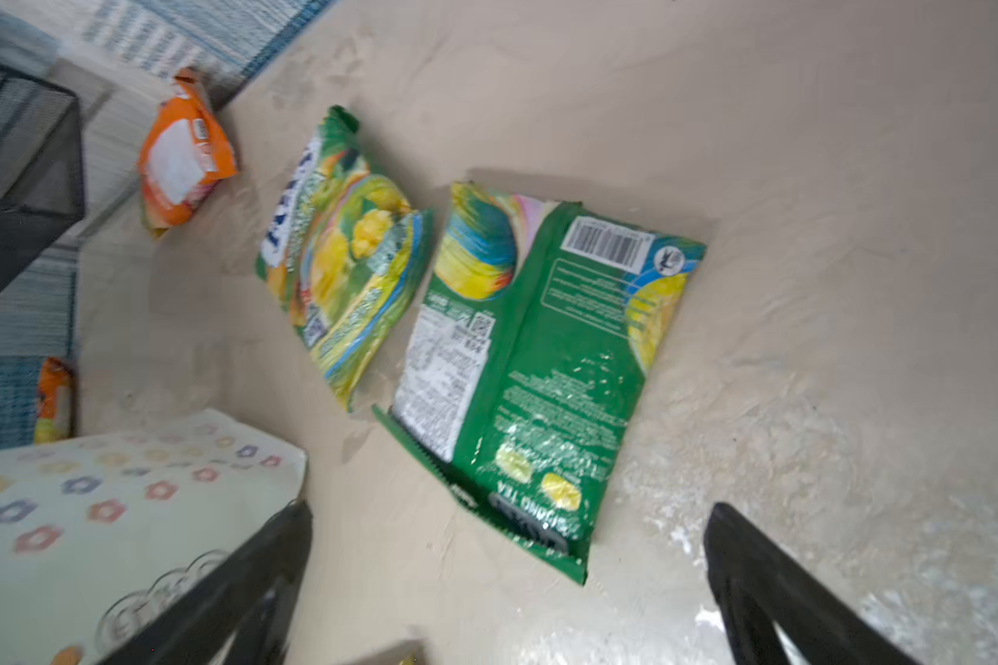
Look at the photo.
Pulling the yellow-green pouch @ [344, 252] to centre it in the picture: is the leading edge its left or right side? -> right
To shift a zoomed-in viewing window from the yellow-green pouch @ [344, 252] over to the dark green pouch @ [535, 347], would the window move left or right? -> right
